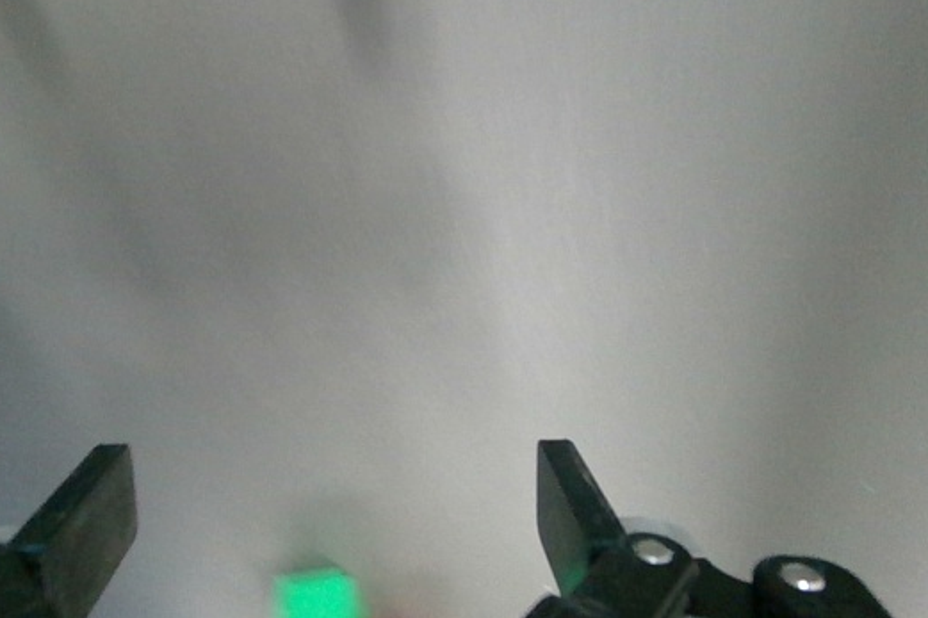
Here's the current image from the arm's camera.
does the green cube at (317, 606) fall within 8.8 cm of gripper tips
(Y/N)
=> N
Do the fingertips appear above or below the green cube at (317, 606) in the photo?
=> above
